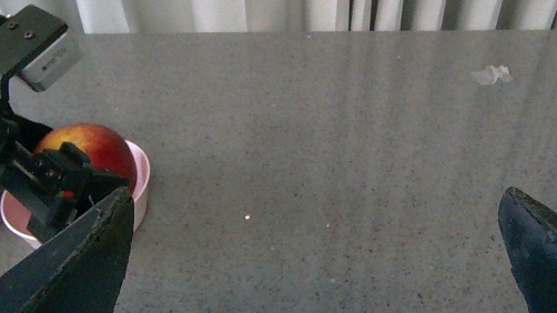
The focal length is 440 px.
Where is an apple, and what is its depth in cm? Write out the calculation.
Location: (108, 151)
Opposite edges: (52, 131), (135, 167)
Size in pixels = sqrt((135 - 52)^2 + (167 - 131)^2) = 90 px
Physical size: about 6.9 cm
Distance = focal length * physical size / size in pixels = 440 * 6.9 / 90 = 33.7 cm
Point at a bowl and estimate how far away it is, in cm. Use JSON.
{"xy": [14, 214], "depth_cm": 35.1}
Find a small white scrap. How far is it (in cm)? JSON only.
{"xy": [490, 73], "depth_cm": 59.7}
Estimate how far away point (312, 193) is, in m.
0.410
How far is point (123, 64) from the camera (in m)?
0.621
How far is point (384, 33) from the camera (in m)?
0.707
